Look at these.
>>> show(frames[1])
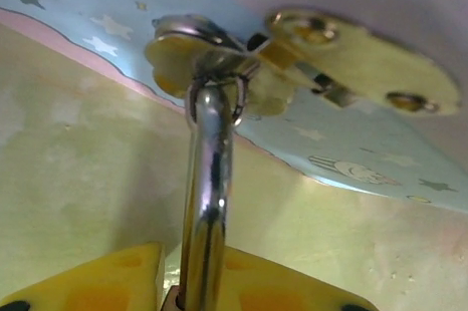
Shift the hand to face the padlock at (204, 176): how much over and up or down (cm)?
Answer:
0.3 cm right, 3.7 cm up
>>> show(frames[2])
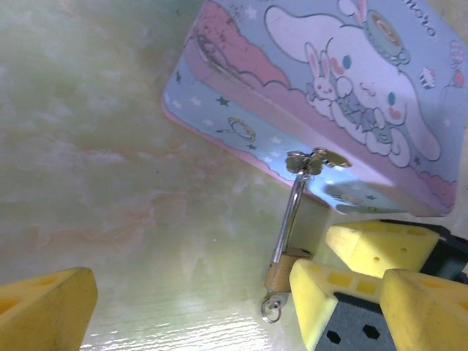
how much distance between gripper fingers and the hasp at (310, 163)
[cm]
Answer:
approx. 8.0 cm
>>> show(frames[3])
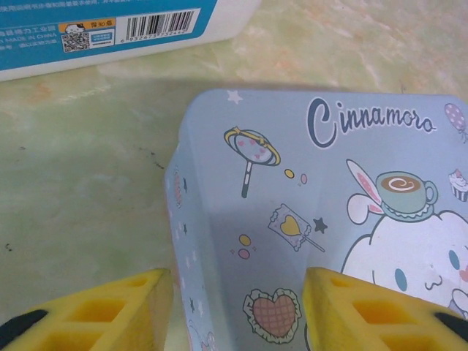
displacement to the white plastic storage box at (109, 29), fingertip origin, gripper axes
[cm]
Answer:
6.4 cm left, 6.7 cm up, 8.9 cm forward
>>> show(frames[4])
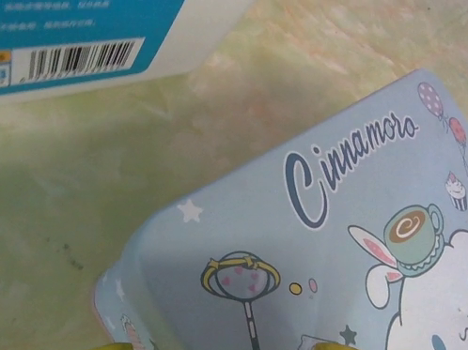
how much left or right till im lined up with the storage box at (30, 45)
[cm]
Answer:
6.1 cm left
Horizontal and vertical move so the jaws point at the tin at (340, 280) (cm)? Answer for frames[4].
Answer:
3.5 cm right, 0.5 cm up
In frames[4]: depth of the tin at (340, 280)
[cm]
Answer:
approx. 10.8 cm
